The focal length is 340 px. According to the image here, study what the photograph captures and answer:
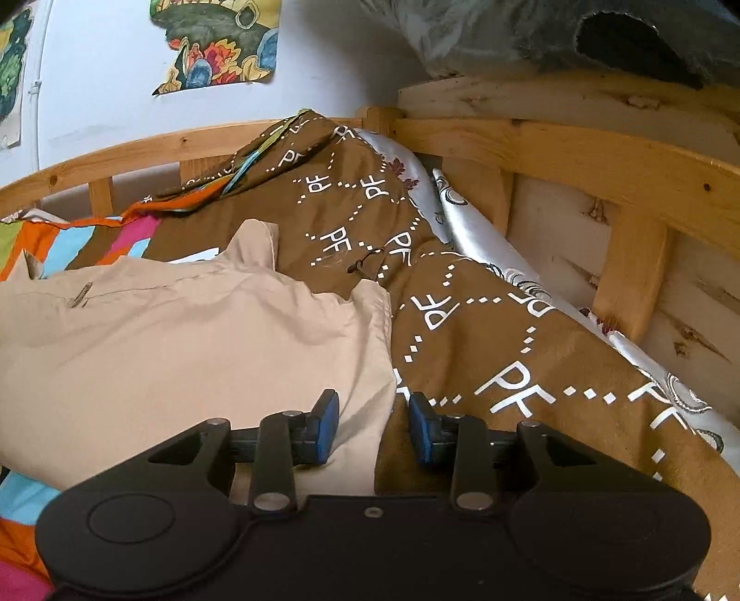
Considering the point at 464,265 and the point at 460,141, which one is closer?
the point at 464,265

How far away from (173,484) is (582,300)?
12.35 inches

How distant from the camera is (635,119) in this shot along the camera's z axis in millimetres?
175

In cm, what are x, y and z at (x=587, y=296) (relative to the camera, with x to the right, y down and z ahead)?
(18.5, -2.0, 26.1)

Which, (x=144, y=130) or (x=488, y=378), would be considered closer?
(x=488, y=378)

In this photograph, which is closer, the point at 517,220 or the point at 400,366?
the point at 400,366

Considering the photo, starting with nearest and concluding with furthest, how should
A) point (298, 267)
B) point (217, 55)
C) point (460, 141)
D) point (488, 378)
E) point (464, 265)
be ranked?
1. point (488, 378)
2. point (464, 265)
3. point (298, 267)
4. point (460, 141)
5. point (217, 55)

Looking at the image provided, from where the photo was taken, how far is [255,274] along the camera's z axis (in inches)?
9.72

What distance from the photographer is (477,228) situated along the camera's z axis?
1.010 ft

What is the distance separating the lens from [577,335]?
14.8 cm

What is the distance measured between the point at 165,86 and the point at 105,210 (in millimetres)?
260

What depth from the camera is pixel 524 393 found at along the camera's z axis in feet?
0.429

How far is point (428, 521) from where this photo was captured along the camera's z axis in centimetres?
5.1

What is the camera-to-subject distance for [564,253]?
0.281 m

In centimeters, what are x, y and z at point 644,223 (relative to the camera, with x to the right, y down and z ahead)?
(18.6, -6.6, 17.8)

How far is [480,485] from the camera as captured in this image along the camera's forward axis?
5.9 cm

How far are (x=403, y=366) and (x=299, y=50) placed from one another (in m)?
0.634

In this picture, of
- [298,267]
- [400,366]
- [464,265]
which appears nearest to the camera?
[400,366]

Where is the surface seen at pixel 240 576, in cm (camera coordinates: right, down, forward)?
(-1.9, 3.7, 3.6)

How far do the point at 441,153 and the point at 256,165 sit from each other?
9.90 inches

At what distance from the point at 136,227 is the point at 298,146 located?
27.5 cm

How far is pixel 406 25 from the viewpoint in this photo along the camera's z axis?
32.3cm

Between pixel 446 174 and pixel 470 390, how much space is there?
0.339 m
